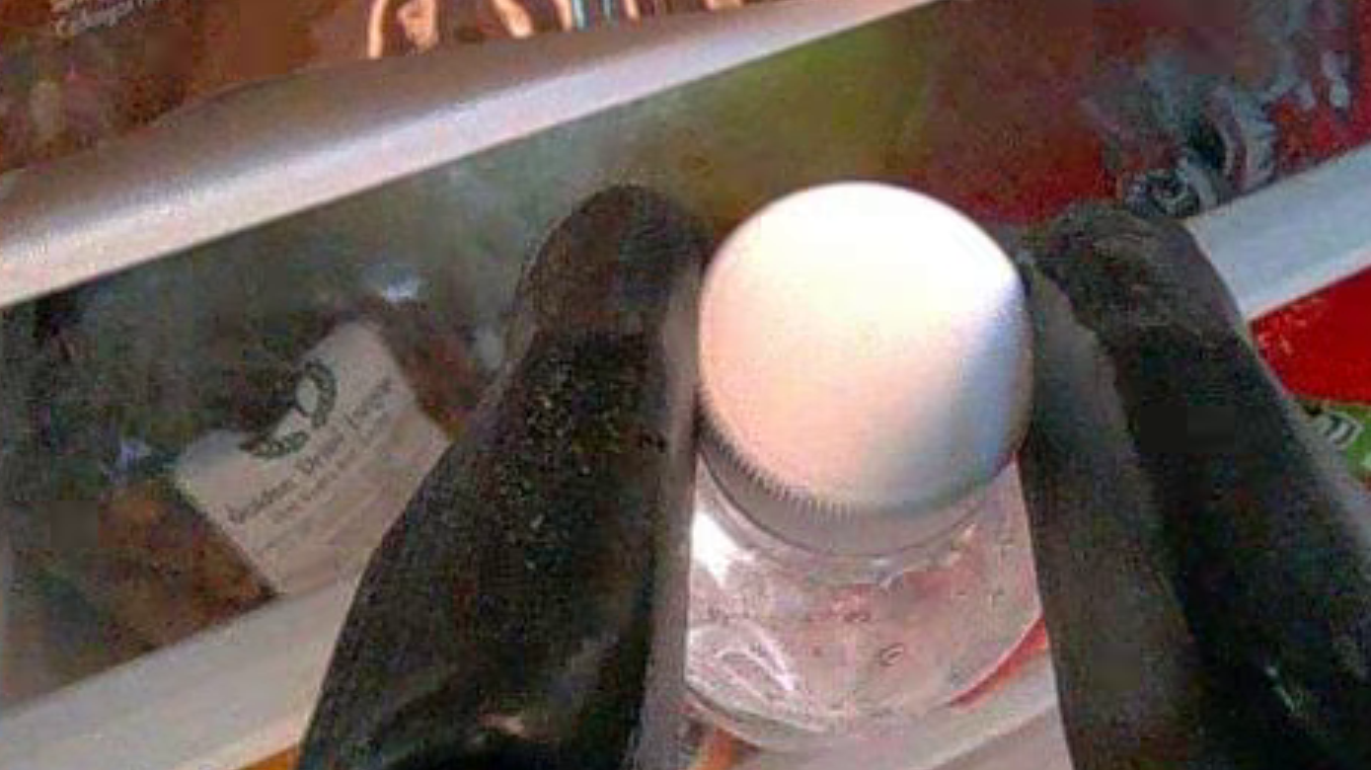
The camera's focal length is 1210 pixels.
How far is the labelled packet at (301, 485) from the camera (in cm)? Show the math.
Actual size ≈ 4.4 cm
Endpoints: (231, 544), (414, 394)
Size in the image = √((414 − 231)² + (544 − 394)²) = 237 px
Distance = focal length × actual size / size in the image = 1210 × 4.4 / 237 = 22.5 cm
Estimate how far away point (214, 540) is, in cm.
22.7
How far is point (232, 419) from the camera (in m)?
0.23
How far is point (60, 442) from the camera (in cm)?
23.3
